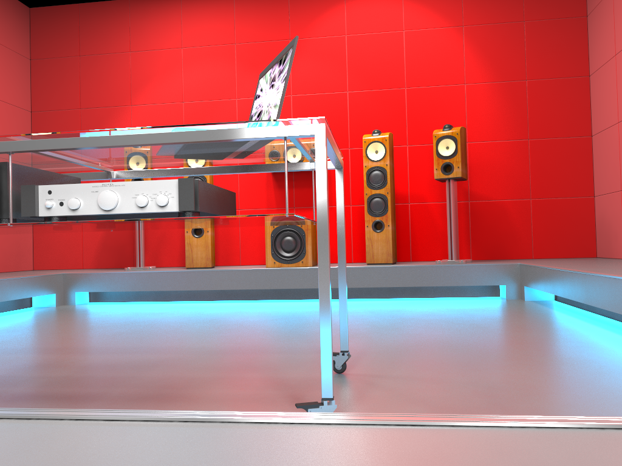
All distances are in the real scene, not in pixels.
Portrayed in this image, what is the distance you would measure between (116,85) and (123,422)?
5.03 metres

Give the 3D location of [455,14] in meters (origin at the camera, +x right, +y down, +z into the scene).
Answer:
(1.24, -1.87, 4.60)

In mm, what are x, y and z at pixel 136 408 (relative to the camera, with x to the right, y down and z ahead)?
(-449, 452, 1391)

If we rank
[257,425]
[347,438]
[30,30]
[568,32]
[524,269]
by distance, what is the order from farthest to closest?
[30,30]
[568,32]
[524,269]
[257,425]
[347,438]

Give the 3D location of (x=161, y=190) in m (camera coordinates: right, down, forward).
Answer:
(-0.35, -0.10, 1.27)

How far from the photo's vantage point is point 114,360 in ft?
6.60

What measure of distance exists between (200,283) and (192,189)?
2.88 m

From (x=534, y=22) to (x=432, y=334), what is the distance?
3353mm

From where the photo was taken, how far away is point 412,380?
62.7 inches

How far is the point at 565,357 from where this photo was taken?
73.2 inches

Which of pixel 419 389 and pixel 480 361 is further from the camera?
pixel 480 361

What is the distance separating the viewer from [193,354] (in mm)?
2089

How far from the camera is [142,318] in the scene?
3.25 meters

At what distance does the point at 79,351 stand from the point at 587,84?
4.29 metres

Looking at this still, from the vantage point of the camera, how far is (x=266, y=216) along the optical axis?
4.01ft

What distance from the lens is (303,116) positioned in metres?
4.76

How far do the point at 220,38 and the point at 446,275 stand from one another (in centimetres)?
292

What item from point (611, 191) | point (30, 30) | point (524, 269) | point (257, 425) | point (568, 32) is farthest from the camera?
point (30, 30)

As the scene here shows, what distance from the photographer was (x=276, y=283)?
395 cm

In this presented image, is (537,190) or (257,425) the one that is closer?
(257,425)

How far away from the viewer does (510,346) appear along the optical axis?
2.07 metres

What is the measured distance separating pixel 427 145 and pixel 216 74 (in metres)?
1.99

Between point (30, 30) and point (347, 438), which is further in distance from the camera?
point (30, 30)
